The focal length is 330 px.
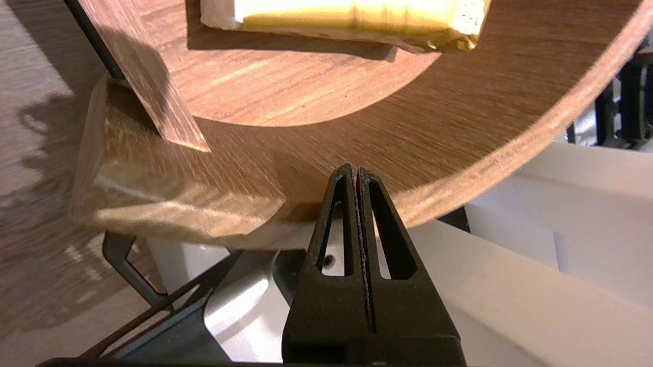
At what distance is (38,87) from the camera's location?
526 mm

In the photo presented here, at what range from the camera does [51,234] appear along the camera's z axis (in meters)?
0.62

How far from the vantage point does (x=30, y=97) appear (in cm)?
52.6
